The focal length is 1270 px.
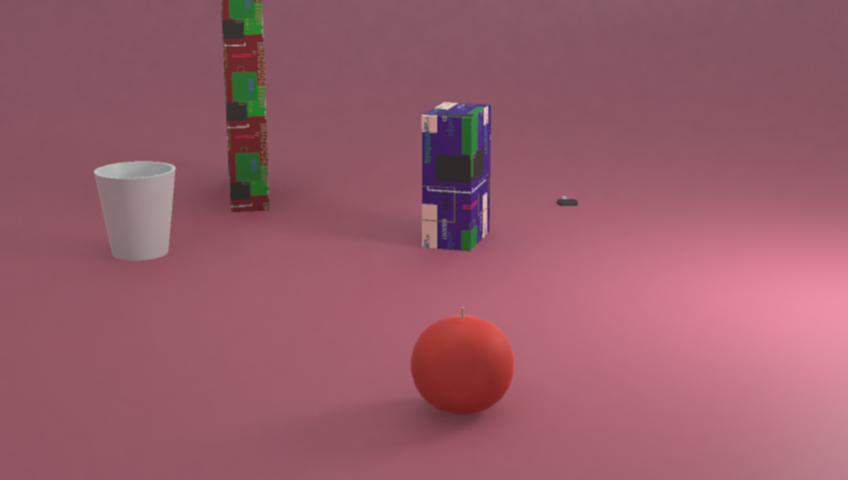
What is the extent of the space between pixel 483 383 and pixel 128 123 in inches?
57.85

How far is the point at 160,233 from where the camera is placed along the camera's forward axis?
1458mm

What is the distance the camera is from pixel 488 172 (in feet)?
5.064

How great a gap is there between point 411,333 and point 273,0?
3.770 metres

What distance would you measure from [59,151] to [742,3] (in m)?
3.203

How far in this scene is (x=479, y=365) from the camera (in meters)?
0.989

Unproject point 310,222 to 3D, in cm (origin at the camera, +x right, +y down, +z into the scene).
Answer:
(-14.5, -2.2, 161.8)

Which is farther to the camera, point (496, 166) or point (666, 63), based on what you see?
point (666, 63)

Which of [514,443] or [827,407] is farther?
[827,407]

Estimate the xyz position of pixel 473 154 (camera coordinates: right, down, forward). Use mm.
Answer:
(57, -99, 1465)

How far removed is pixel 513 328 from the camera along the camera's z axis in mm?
1228

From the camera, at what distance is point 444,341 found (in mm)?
997

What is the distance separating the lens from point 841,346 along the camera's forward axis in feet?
3.863

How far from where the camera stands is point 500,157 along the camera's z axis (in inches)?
78.92

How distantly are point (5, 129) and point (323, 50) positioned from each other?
47.98 inches

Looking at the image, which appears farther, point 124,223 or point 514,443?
point 124,223

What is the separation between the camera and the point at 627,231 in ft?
5.159
